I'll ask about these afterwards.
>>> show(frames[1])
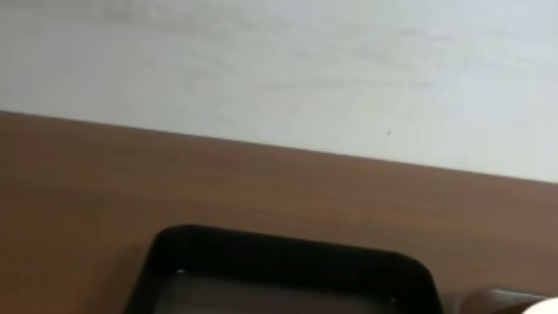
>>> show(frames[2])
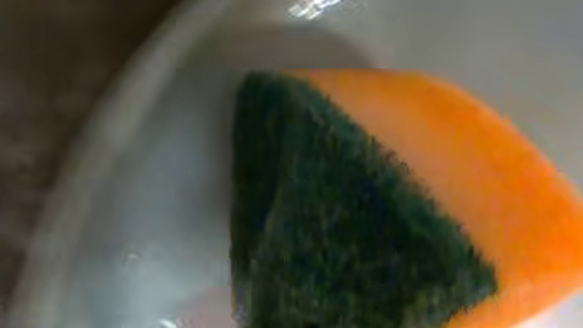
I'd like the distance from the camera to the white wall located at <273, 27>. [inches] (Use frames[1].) ~22.9 inches
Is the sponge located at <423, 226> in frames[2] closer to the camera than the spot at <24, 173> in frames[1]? yes
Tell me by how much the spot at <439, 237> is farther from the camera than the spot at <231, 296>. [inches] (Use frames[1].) ~4.5 inches
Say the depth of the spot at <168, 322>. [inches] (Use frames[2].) ~4.1 inches
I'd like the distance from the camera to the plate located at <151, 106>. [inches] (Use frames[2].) ~3.8 inches
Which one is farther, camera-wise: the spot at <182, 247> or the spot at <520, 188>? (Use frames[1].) the spot at <520, 188>
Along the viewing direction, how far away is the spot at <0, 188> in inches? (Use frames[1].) ~18.4 inches
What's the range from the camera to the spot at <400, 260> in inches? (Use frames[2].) ~3.5 inches
